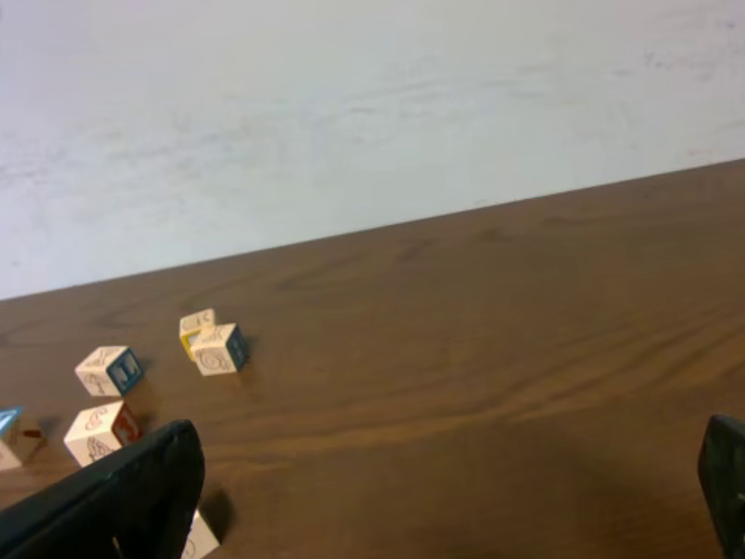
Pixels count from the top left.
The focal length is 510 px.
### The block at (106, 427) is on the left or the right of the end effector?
Going by the photo, left.

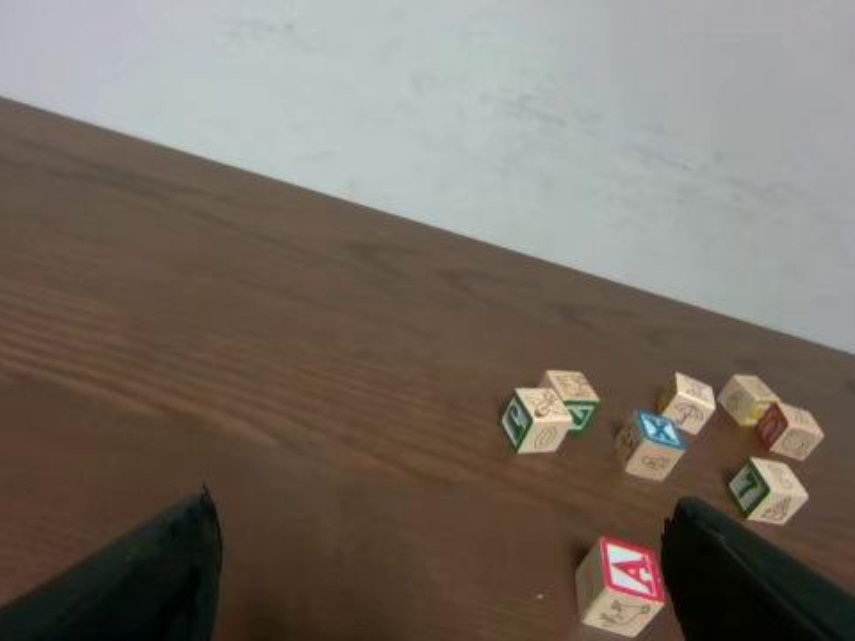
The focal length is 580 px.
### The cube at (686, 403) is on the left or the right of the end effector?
Going by the photo, right.

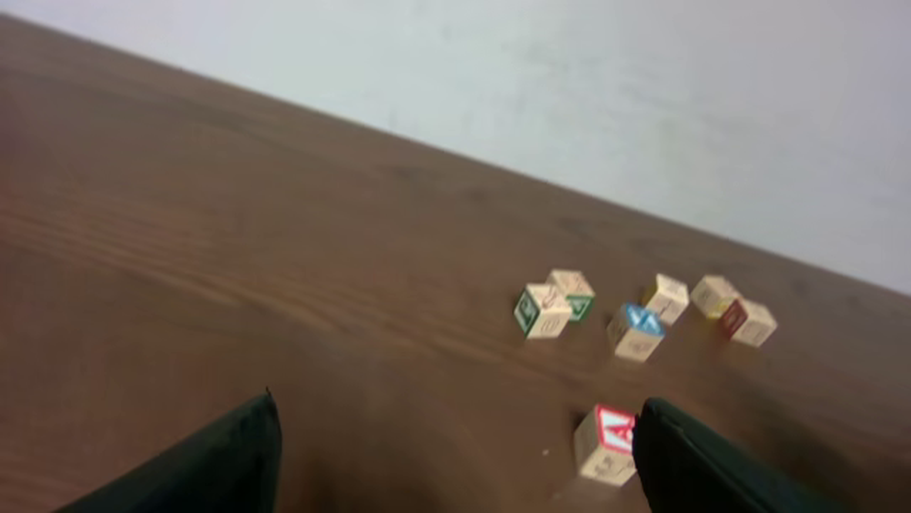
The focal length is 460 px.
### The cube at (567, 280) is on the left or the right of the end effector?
Going by the photo, right.

